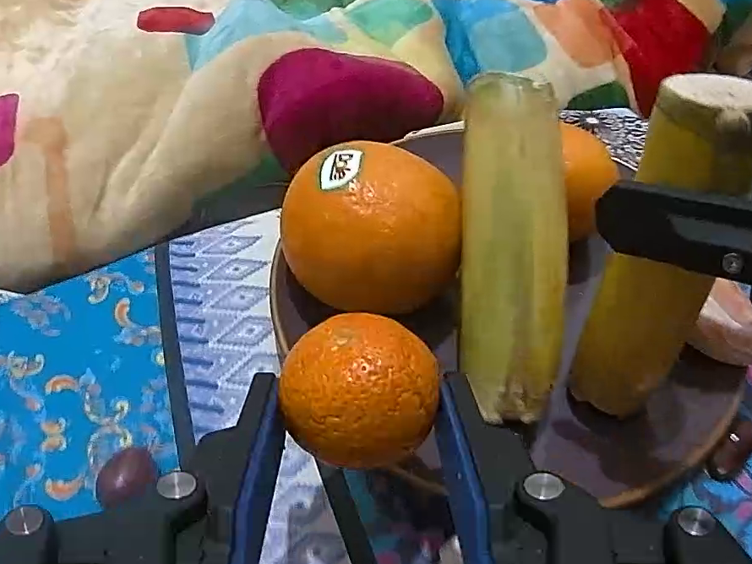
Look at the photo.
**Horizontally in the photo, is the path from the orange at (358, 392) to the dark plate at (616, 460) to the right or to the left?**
right

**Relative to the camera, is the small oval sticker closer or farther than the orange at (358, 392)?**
farther

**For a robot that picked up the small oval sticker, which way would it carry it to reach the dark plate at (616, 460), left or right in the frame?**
right

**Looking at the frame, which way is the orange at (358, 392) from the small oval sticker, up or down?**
down

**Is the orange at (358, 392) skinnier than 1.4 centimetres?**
nope

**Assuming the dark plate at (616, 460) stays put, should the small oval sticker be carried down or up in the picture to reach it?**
down

